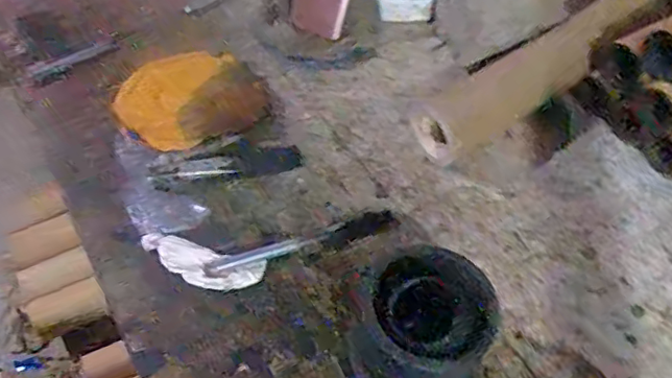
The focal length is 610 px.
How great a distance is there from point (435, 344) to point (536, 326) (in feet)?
0.318

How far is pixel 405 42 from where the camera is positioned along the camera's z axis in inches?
31.23

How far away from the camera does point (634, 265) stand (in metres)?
0.597

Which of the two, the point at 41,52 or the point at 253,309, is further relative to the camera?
the point at 41,52

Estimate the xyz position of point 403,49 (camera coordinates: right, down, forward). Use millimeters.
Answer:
(87, -179, 788)

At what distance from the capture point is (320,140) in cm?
69.1

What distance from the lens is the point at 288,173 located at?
0.651 m

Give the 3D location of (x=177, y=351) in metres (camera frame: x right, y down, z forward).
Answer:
(-0.134, 0.138, 0.521)

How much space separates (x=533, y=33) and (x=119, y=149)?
49.1cm

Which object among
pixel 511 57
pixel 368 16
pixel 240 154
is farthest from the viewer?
pixel 368 16

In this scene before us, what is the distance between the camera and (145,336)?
0.529 m

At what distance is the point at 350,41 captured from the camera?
80.2cm

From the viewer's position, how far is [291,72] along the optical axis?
0.753 meters

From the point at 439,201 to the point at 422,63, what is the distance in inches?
8.38

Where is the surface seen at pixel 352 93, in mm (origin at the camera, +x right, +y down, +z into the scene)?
(20, -116, 746)

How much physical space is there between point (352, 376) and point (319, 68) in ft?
1.322

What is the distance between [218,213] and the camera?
0.611m

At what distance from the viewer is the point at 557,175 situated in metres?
0.671

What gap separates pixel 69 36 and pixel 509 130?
55.4cm

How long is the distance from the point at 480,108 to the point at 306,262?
29.0cm

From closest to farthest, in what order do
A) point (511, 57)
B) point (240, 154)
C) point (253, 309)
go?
point (253, 309) < point (240, 154) < point (511, 57)

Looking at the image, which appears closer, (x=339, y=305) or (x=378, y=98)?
(x=339, y=305)
